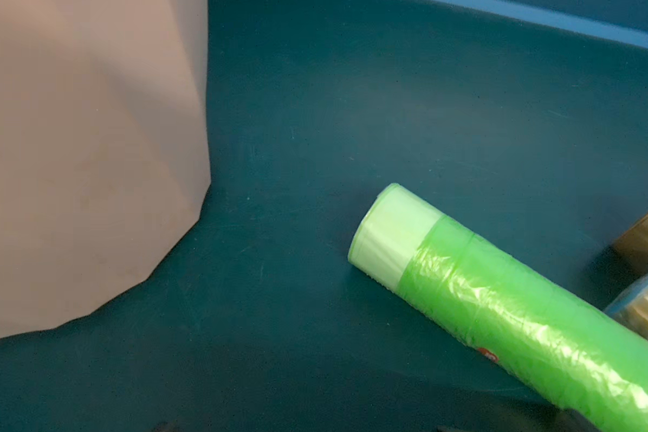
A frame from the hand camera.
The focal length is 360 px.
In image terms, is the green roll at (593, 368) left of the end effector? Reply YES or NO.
NO
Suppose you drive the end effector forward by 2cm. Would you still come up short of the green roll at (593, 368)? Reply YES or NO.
YES
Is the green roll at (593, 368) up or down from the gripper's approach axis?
down
